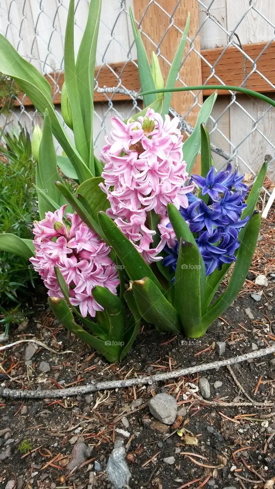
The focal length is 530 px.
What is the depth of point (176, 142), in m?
0.495
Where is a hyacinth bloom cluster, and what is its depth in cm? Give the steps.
Location: (144, 179)
Edge pixels: (147, 111), (148, 263)
Span in pixels = sqrt((148 - 147)^2 + (263 - 111)^2) = 152 px
True span ≈ 14.1 cm
Depth = focal length * true span / span in pixels = 530 * 14.1 / 152 = 49.2 cm
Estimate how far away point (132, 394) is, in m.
0.582
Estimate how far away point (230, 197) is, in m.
0.522
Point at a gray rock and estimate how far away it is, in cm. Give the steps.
Location: (163, 408)
Edge pixels: (156, 395), (173, 422)
Span in pixels = sqrt((173 - 156)^2 + (422 - 395)^2) = 32 px
True span ≈ 3.3 cm
Depth = focal length * true span / span in pixels = 530 * 3.3 / 32 = 54.7 cm
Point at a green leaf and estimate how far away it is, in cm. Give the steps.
Location: (236, 271)
Edge pixels: (205, 329), (259, 215)
Span in pixels = sqrt((259 - 205)^2 + (329 - 215)^2) = 126 px
True span ≈ 13.4 cm
Depth = focal length * true span / span in pixels = 530 * 13.4 / 126 = 56.4 cm
